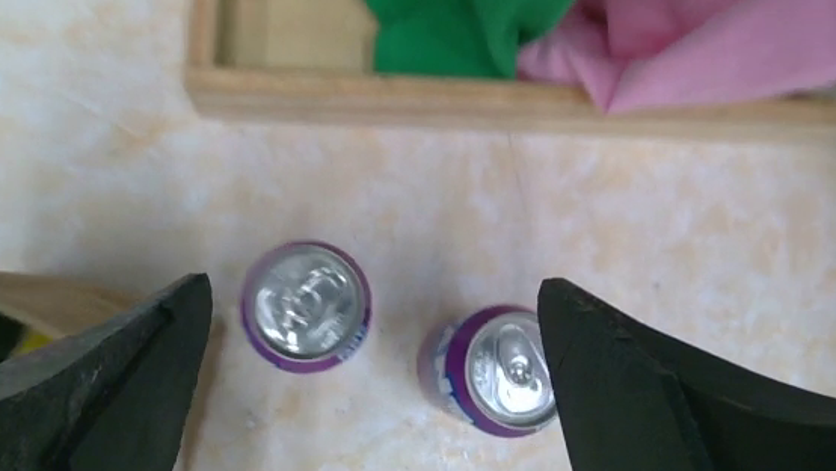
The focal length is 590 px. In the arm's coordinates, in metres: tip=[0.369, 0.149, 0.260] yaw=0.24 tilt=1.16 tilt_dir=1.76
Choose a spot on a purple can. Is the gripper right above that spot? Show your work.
Purple can: at (305, 301)
Going straight down, the gripper lands at: (346, 332)
Offset right in the image ≈ -0.019 m
Offset up in the image ≈ 0.014 m
Image right, in the arm's axes = (cos(yaw), sin(yaw)) = (cos(0.24), sin(0.24)) = (0.971, 0.238)
Image up, in the arm's axes = (-sin(yaw), cos(yaw)) = (-0.238, 0.971)
Move = offset right × image right + offset up × image up = -0.019 × (0.971, 0.238) + 0.014 × (-0.238, 0.971) = (-0.022, 0.009) m
New position = tip + move = (0.369, 0.149) + (-0.022, 0.009) = (0.347, 0.158) m
Distance to move = √((-0.022)² + 0.009²) = 0.024 m
Lined up (within 0.02 m)? 0.024 ≥ 0.02, so no
